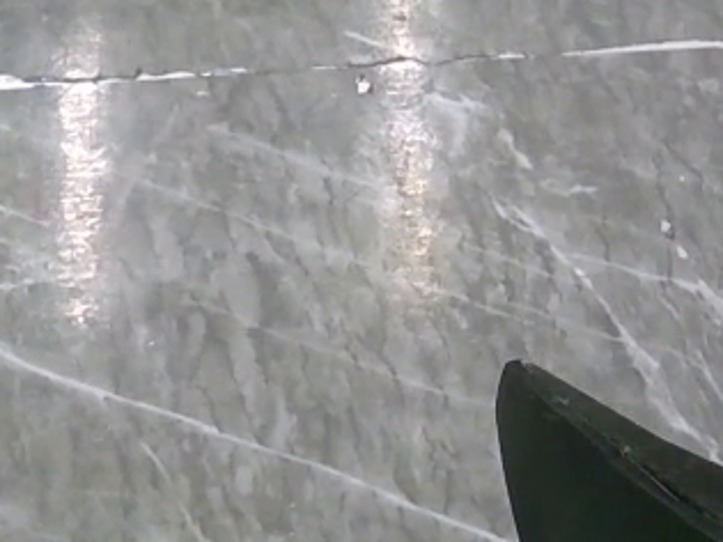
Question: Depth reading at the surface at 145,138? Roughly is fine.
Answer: 34 centimeters

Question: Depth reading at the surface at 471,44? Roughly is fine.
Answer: 35 centimeters

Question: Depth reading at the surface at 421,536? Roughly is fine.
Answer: 31 centimeters

